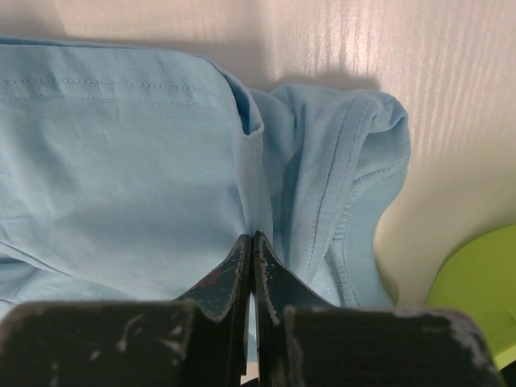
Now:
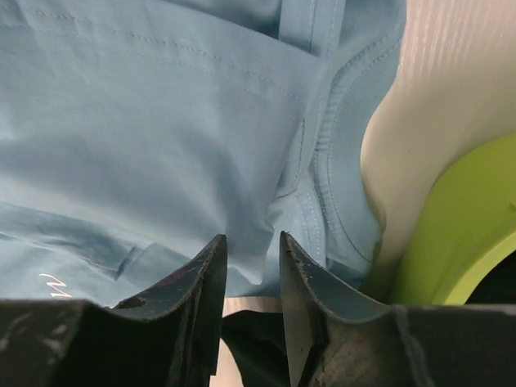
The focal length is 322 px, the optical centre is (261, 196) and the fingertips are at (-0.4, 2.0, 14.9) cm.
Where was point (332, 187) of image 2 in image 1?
[347, 268]
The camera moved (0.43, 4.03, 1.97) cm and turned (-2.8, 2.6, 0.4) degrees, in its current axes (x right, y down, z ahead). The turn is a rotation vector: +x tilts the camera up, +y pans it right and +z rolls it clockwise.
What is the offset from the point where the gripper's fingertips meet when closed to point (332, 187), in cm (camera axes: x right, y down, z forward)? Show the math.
In image 1: (347, 268)
Lens distortion: small
With the camera's turn undone = (347, 268) rotated by (2.8, -2.6, -0.4) degrees = (331, 250)
Shift in y = 250 - 187 = 63 px
Pixels from centre = 250 - 196 = 54 px
Depth = (focal length * move down - pixels from centre * move ahead) / shift = (322 * 4.03 - 54 * 1.97) / 63 = (1297.66 - 106.38) / 63 = 1191.28 / 63 = 18.9 cm
Right of the camera = (x - centre x) * depth / focal length = (332 - 261) * 18.9 / 322 = 4.2 cm
Down from the camera = (y - centre y) * depth / focal length = (187 - 196) * 18.9 / 322 = -0.5 cm
Offset = (right, down, depth) - fingertips = (4.2, -0.5, 18.9) - (-0.4, 2.0, 14.9) = (4.6, -2.5, 4.0) cm
Between the fingers? no
